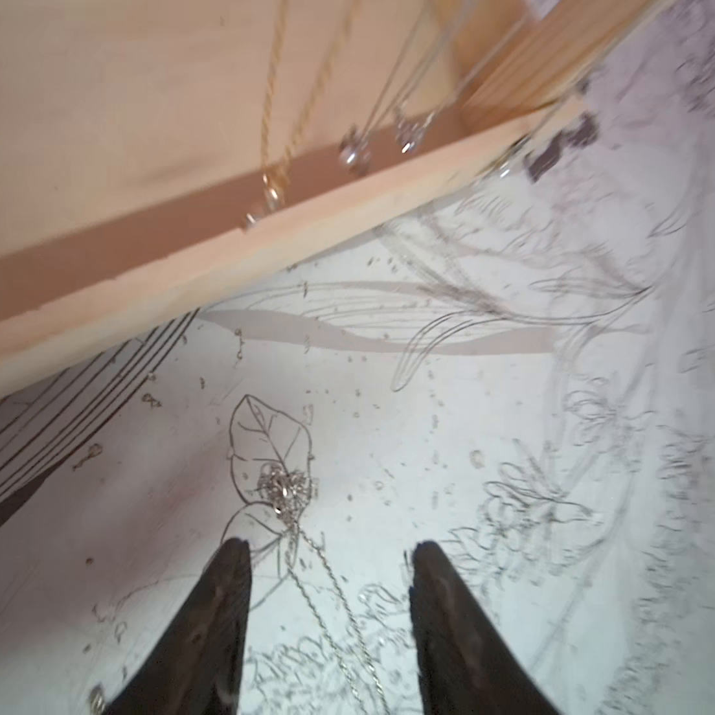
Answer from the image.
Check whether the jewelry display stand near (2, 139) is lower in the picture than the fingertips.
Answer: no
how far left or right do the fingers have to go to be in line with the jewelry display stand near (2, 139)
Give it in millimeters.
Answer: 106 left
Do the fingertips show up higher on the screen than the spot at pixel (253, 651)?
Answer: yes
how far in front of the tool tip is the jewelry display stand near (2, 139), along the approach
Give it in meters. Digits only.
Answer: 0.086
